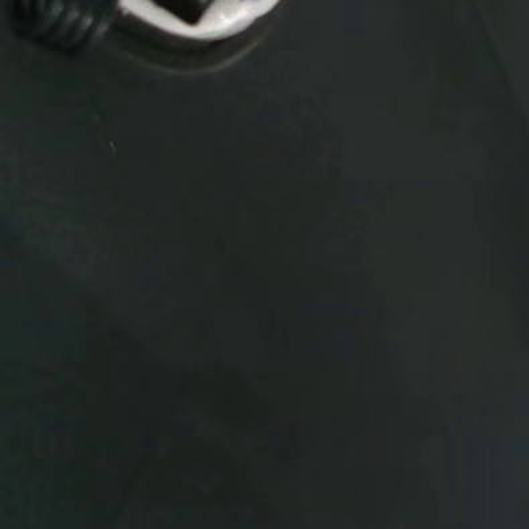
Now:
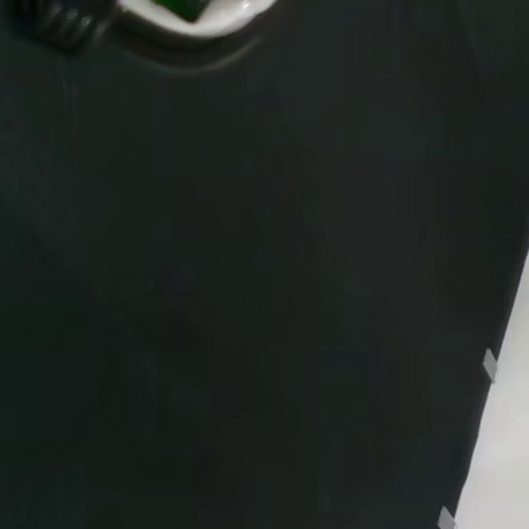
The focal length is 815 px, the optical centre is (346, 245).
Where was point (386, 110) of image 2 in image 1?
[430, 155]
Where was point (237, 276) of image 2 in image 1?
[286, 326]
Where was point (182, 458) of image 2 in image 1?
[239, 518]
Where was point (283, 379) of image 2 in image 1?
[340, 433]
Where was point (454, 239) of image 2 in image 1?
[511, 283]
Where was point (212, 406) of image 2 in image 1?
[267, 462]
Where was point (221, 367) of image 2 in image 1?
[275, 421]
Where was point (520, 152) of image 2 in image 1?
out of view
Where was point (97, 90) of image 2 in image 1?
[135, 144]
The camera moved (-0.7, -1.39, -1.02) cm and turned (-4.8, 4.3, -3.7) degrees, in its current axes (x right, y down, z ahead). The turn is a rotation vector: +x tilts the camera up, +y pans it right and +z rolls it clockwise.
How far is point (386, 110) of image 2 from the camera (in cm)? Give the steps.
Match in image 1: (430, 155)
Lens distortion: small
With the camera's turn undone = (430, 155) rotated by (4.8, -4.3, 3.7) degrees = (377, 89)
Disparity in y = 89 - 110 = -21 px
Pixels from centre = 89 - 245 = -156 px
Depth = (focal length * move down - pixels from centre * move ahead) / disparity = (815 * (-1.39) - (-156) * (-1.02)) / (-21) = (-1132.85 - 159.12) / (-21) = -1291.97 / (-21) = 61.5 cm
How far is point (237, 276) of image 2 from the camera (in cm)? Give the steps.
Match in image 1: (286, 326)
Lens distortion: small
With the camera's turn undone = (286, 326) rotated by (4.8, -4.3, 3.7) degrees = (222, 252)
Disparity in y = 252 - 276 = -24 px
Pixels from centre = 252 - 245 = 7 px
Depth = (focal length * move down - pixels from centre * move ahead) / disparity = (815 * (-1.39) - 7 * (-1.02)) / (-24) = (-1132.85 - (-7.14)) / (-24) = -1125.71 / (-24) = 46.9 cm
